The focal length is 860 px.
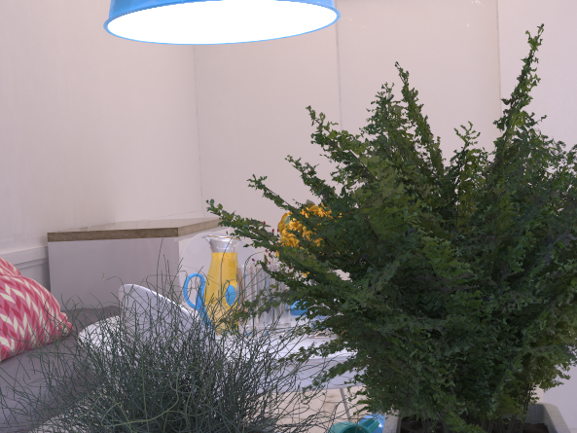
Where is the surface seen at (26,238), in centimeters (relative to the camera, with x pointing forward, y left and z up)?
(396, 122, -10)

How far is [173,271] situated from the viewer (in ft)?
13.1

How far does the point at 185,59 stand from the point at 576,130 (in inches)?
119

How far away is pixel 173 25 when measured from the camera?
2.30 meters

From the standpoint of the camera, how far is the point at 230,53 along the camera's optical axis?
695cm

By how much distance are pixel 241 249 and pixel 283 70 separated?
3.65 metres

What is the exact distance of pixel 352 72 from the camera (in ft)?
22.7

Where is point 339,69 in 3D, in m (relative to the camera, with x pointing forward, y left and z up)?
(6.95, -0.40, 1.18)

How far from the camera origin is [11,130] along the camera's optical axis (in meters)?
3.86

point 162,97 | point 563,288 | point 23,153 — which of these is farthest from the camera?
point 162,97

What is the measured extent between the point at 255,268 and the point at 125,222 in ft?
9.12

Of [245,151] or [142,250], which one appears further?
[245,151]

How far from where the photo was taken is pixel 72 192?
4502 mm

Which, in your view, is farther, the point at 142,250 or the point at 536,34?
the point at 536,34

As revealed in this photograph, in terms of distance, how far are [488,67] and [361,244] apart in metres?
6.33

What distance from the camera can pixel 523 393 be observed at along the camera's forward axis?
787mm

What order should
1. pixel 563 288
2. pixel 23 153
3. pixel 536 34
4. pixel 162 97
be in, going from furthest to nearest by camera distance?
pixel 536 34
pixel 162 97
pixel 23 153
pixel 563 288

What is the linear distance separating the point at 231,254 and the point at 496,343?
1570mm

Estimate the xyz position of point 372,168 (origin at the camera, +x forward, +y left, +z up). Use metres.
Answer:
(0.73, -0.07, 0.04)

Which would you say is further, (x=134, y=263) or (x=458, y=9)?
(x=458, y=9)

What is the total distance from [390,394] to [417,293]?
110 mm

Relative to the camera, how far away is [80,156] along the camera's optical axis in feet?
15.2

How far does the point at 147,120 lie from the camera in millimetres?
5766
